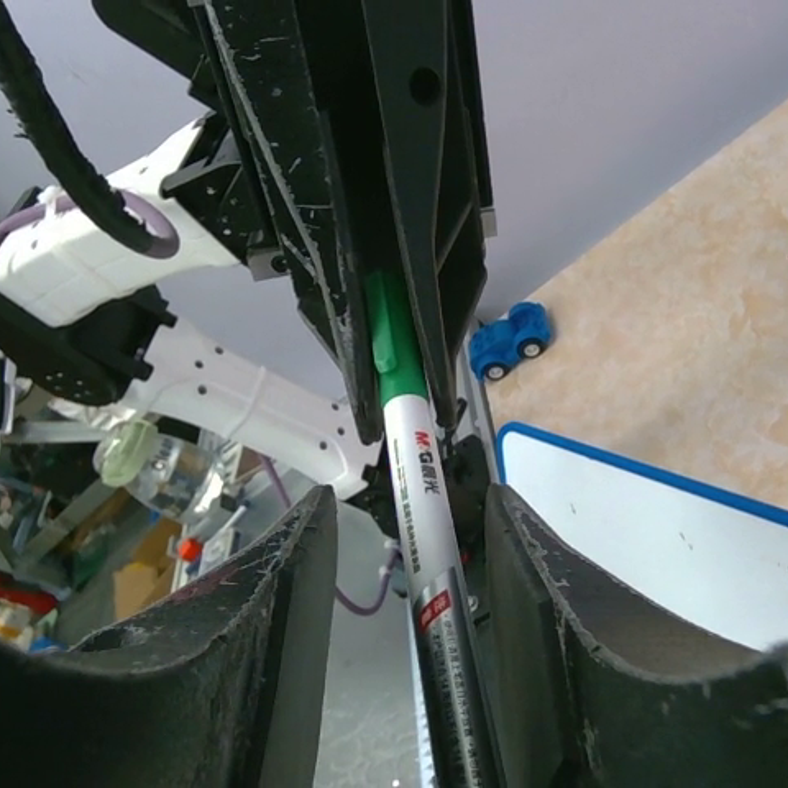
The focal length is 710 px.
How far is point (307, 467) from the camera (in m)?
0.567
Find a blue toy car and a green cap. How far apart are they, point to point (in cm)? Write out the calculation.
Blue toy car: at (511, 340), depth ≈ 74.4 cm
Green cap: at (389, 316), depth ≈ 16.3 cm
Offset across the image ≈ 10.1 cm
Depth offset = 74.4 - 16.3 = 58.1 cm
Total distance = sqrt(offset across the image^2 + depth offset^2) = sqrt(10.1^2 + 58.1^2) = 59.0 cm
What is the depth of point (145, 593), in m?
2.630
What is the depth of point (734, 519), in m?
0.321
